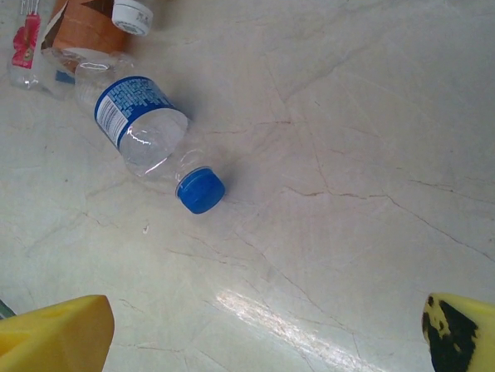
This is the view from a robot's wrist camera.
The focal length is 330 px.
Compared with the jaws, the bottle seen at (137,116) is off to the left.
